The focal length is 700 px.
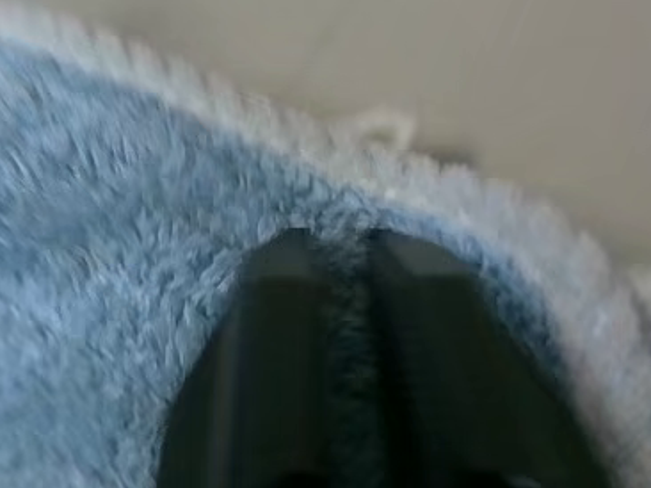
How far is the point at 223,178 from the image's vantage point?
0.339 feet

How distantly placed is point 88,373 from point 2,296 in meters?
0.021

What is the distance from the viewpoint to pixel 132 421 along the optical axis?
0.291ft

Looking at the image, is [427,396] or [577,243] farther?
[577,243]

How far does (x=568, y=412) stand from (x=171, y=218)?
0.192 feet

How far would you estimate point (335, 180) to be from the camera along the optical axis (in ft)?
0.340

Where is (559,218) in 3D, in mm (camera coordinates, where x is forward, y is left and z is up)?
(96, -31, 4)

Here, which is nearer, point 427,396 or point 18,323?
point 427,396

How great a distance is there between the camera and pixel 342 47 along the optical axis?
14.7 cm

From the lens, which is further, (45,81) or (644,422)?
(45,81)

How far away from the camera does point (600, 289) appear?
3.43 inches

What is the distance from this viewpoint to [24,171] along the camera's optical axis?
0.348ft

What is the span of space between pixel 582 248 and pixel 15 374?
0.249 ft

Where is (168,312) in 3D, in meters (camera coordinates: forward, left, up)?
(0.095, 0.021, -0.009)

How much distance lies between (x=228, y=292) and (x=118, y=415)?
2.1 centimetres

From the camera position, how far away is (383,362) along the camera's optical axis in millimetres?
82

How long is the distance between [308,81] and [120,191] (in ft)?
0.177

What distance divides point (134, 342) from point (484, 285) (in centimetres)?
4.6

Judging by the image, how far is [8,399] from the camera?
91 millimetres

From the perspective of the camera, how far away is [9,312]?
0.097 m

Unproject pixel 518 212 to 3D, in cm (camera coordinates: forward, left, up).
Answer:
(9.7, -2.6, 0.4)
